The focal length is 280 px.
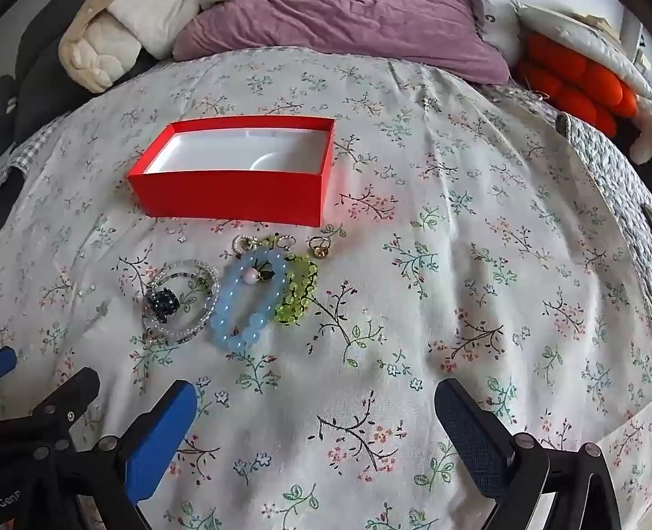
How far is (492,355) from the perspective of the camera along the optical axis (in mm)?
169

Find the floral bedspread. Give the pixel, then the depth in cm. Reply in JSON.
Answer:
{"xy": [454, 299], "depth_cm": 20.5}

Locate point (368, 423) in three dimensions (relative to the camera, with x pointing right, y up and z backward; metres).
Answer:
(0.025, -0.091, -0.145)

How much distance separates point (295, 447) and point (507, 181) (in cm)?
36.1

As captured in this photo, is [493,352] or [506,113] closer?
[493,352]

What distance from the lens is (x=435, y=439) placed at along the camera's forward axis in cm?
14.2

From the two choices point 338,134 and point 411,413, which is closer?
point 411,413

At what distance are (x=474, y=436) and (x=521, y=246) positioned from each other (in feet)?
0.788

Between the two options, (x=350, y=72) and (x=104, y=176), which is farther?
(x=350, y=72)

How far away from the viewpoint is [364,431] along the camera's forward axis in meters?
0.142

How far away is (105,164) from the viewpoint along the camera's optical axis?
11.80 inches

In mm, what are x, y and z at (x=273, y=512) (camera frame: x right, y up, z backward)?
(-28, -135, -111)

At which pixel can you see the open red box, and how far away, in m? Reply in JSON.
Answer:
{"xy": [233, 198], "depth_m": 0.223}

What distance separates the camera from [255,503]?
0.371 ft

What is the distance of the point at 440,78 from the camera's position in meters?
0.401

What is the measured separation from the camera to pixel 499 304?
19.4 centimetres

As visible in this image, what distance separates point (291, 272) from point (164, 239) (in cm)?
12.6

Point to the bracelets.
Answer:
[249, 299]

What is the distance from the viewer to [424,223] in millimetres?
243

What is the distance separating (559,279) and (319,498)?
27.9cm
